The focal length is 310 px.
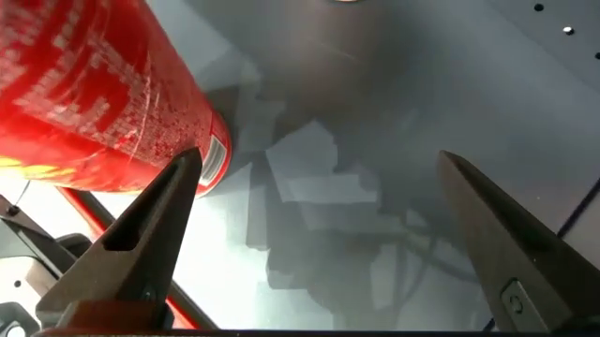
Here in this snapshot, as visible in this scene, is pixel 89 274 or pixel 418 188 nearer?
pixel 89 274

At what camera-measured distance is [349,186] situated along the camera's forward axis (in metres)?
0.21

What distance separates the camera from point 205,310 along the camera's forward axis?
18.6cm

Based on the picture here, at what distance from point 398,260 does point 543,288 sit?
13.6cm

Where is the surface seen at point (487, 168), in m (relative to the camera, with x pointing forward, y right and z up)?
(0.216, 0.133, -0.001)

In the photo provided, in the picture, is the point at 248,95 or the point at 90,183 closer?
the point at 90,183

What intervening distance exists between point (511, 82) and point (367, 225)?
15.7 cm

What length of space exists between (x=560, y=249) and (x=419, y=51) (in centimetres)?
19.2

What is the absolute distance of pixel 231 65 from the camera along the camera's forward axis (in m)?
0.22

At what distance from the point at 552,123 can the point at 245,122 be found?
8.87 inches

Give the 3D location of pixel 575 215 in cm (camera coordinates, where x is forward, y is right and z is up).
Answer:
(21.4, 19.3, -3.4)

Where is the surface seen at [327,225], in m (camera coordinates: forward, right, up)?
(0.200, 0.019, -0.037)

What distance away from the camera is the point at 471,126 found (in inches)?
8.72

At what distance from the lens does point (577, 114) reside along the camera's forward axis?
0.23 meters

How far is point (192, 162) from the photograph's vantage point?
11.3cm

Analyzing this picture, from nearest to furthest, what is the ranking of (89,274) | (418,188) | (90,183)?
(89,274)
(90,183)
(418,188)

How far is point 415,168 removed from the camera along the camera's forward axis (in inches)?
8.36

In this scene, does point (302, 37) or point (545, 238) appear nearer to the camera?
point (545, 238)

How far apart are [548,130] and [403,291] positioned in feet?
0.53

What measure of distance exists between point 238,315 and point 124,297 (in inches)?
5.32

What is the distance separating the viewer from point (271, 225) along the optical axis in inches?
7.79

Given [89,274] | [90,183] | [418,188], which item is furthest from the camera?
[418,188]

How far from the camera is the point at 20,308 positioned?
29.7cm
